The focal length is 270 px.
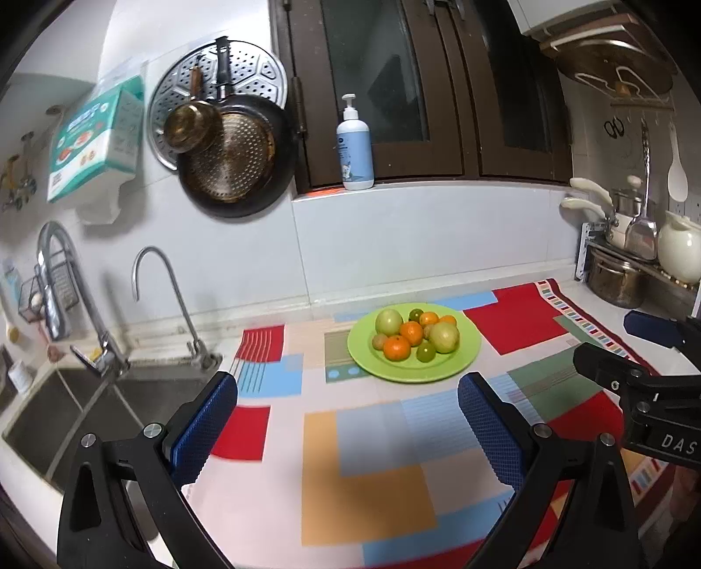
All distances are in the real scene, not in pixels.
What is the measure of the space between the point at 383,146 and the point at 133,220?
54.6cm

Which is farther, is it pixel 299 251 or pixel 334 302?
pixel 334 302

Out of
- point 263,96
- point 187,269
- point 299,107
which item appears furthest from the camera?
point 187,269

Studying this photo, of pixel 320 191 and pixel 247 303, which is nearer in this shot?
pixel 320 191

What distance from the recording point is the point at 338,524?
18.7 cm

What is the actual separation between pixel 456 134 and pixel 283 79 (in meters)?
0.37

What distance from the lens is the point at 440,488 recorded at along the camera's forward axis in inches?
8.19

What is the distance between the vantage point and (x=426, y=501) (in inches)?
7.80

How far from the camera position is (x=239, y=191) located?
394 mm

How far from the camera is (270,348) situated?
476mm

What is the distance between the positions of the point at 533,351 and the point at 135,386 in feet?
2.54

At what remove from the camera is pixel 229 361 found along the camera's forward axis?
0.43m

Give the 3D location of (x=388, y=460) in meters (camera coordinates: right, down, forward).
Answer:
(0.045, 0.177, 0.252)

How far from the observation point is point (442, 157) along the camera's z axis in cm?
49.6

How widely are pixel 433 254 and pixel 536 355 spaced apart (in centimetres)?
27.9

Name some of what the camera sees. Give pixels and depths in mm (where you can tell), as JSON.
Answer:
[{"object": "steel sink", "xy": [65, 412]}, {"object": "soap bottle", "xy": [354, 149], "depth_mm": 424}, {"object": "mat", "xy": [372, 437], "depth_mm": 284}, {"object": "lime green plate", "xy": [464, 356], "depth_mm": 367}]

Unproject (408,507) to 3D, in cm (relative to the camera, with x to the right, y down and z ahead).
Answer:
(5.8, 20.2, 19.6)

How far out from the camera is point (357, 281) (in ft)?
1.73
